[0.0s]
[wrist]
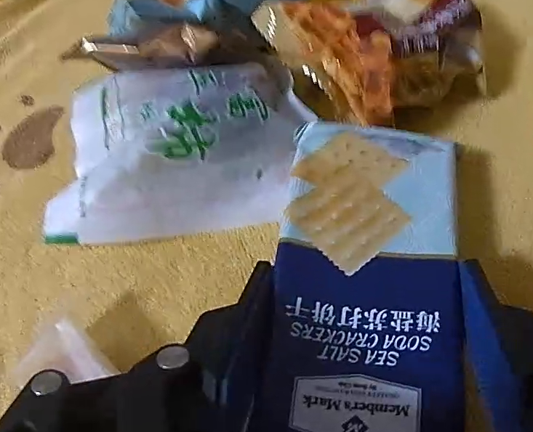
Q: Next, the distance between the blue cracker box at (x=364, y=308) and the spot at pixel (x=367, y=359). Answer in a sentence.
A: As the crow flies, the blue cracker box at (x=364, y=308) to the spot at pixel (x=367, y=359) is 0.6 inches.
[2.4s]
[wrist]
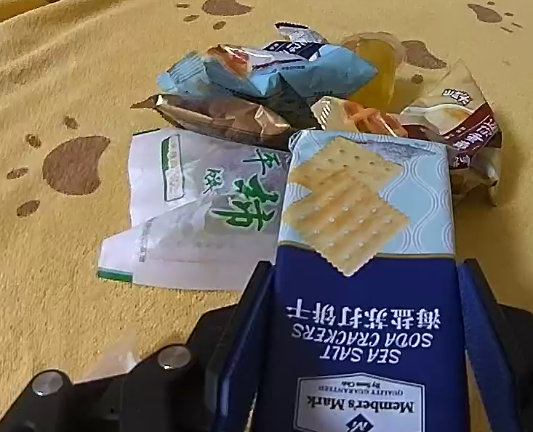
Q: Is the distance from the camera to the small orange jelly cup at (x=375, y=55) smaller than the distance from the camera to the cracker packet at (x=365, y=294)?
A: no
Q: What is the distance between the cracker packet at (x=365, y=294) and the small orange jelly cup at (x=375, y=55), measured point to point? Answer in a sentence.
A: The distance from the cracker packet at (x=365, y=294) to the small orange jelly cup at (x=375, y=55) is 7.1 inches.
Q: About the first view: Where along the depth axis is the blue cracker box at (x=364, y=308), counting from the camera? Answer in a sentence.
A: The distance from the camera to the blue cracker box at (x=364, y=308) is 4.4 inches.
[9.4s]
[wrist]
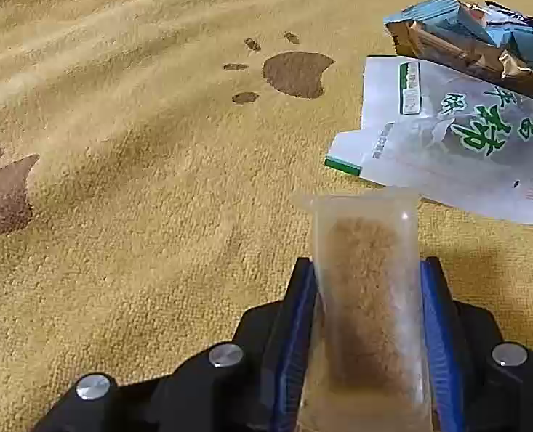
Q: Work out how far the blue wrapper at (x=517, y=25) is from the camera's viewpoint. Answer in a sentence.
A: Looking through the camera, the blue wrapper at (x=517, y=25) is about 7.7 inches away.
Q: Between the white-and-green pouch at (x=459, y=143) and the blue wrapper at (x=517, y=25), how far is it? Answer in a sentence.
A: The segment joining the blue wrapper at (x=517, y=25) and the white-and-green pouch at (x=459, y=143) has a length of 3.6 inches.
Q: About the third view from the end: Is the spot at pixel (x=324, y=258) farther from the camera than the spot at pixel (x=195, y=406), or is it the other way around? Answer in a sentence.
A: Given the spot at pixel (x=324, y=258) and the spot at pixel (x=195, y=406), the farther one from the lens is the spot at pixel (x=324, y=258).
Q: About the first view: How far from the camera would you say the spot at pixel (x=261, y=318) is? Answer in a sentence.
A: The spot at pixel (x=261, y=318) lies at roughly 4.2 inches from the camera.
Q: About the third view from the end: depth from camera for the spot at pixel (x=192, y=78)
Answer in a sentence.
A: The range from the camera to the spot at pixel (x=192, y=78) is 6.1 inches.
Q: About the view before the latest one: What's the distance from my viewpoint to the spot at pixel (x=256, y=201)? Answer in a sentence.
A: The distance between the lens and the spot at pixel (x=256, y=201) is 7.0 inches.
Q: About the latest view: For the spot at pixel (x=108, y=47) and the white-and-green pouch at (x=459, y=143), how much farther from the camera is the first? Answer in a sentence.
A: Behind the white-and-green pouch at (x=459, y=143), at a greater camera distance, sits the spot at pixel (x=108, y=47), by 2.5 inches.
